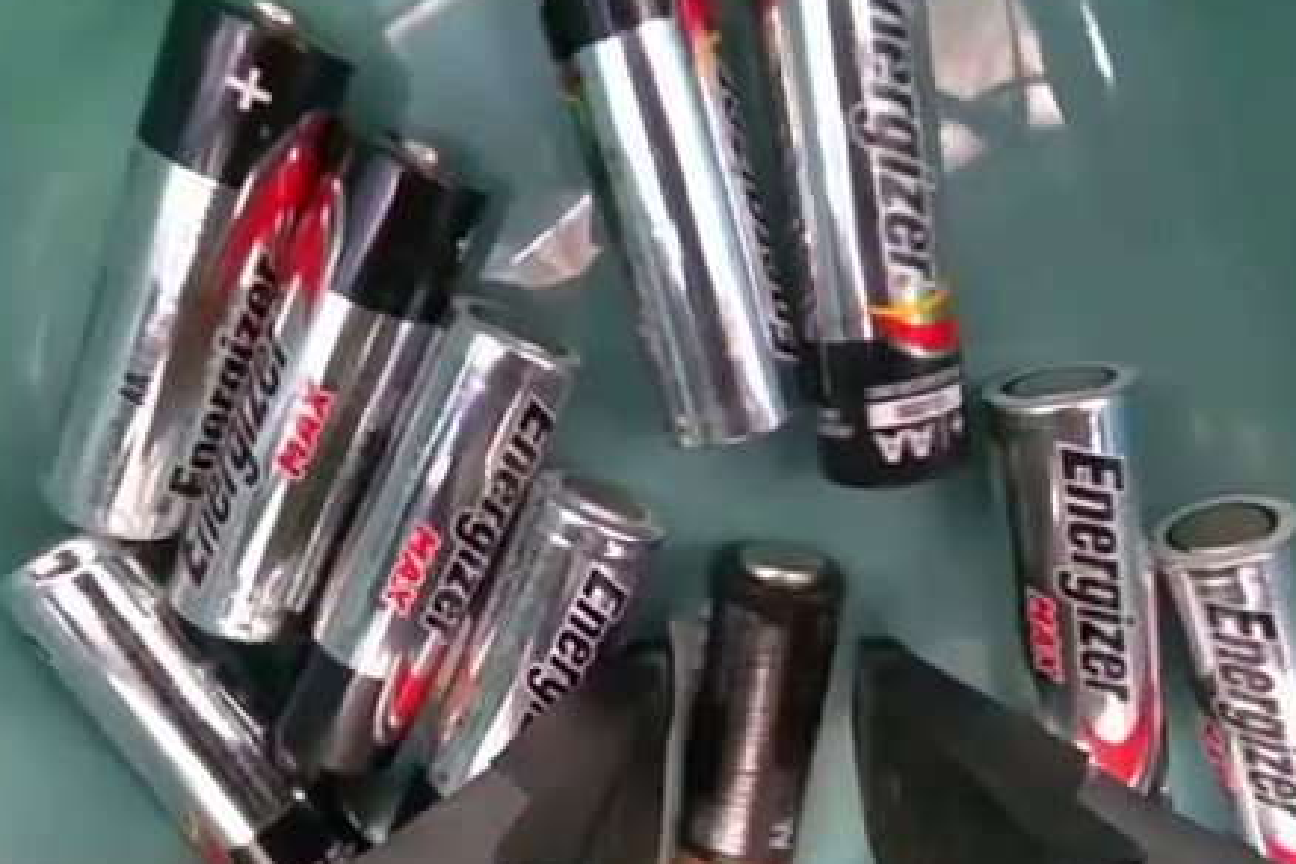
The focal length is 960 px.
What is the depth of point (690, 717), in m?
0.102
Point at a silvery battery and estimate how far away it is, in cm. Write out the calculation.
Position in the image: (1060, 406)
Opposite edges: (1018, 588), (1151, 573)
Size in pixels = sqrt((1151 - 1018)**2 + (588 - 573)**2) = 134 px
Real size ~ 1.2 cm
Depth = focal length * real size / size in pixels = 960 * 1.2 / 134 = 8.6 cm
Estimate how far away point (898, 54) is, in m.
0.077
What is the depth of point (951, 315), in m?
0.084
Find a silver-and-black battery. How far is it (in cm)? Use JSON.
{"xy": [389, 217], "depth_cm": 8.1}
